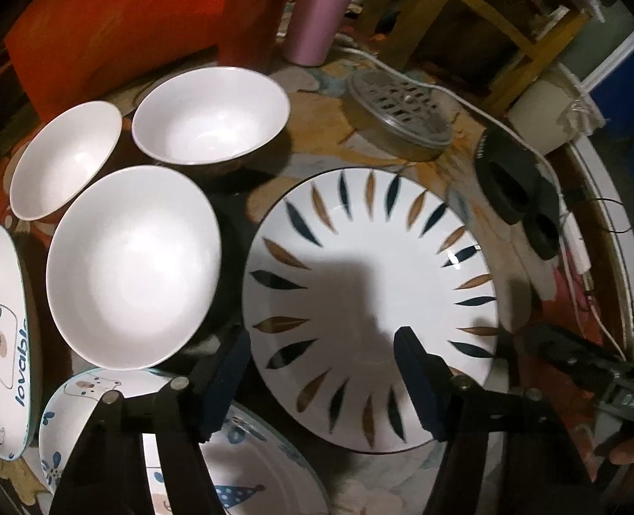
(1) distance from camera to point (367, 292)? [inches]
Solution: about 7.4 inches
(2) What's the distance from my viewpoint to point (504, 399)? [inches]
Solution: about 2.3 inches
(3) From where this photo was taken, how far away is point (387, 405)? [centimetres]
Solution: about 15.3 centimetres
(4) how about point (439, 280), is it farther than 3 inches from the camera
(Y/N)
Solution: Y
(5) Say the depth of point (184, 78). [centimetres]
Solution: about 15.6 centimetres
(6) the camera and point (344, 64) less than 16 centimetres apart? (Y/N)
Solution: N
